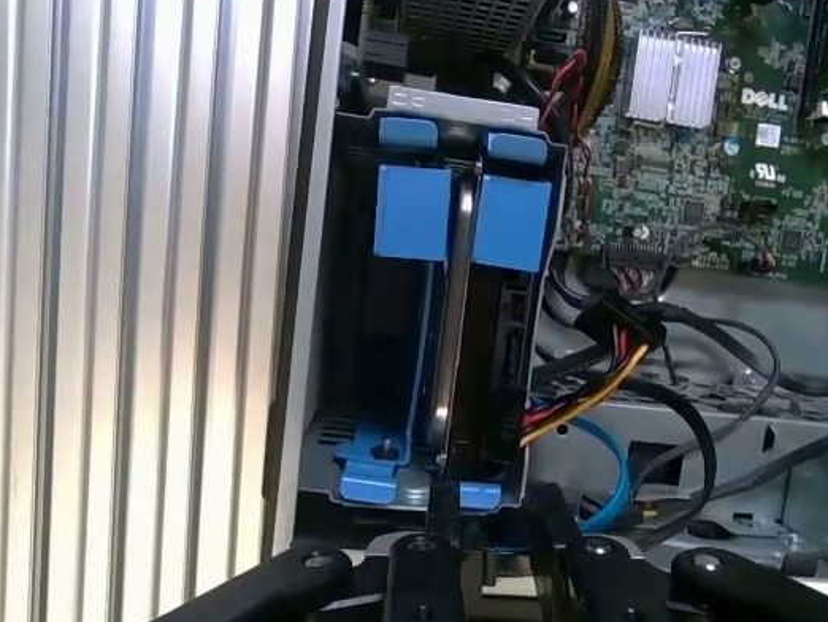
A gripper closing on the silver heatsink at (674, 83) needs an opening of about 1.7 inches.
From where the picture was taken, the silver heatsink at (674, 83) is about 12.5 inches away.
